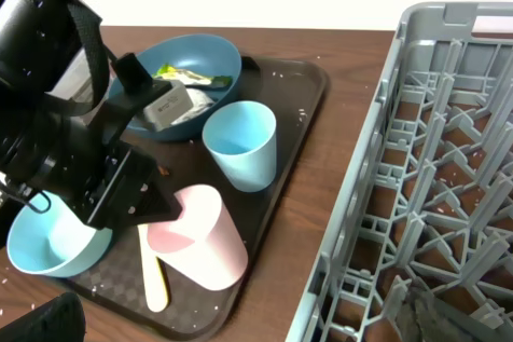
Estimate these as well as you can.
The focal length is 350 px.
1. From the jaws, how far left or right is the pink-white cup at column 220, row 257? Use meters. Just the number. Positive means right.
-0.014
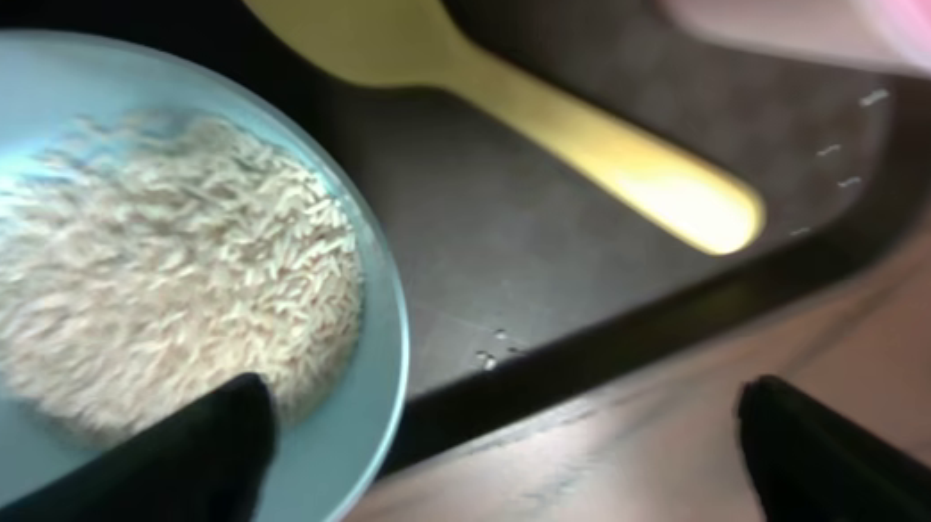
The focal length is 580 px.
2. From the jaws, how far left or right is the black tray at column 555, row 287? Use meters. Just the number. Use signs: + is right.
+0.015
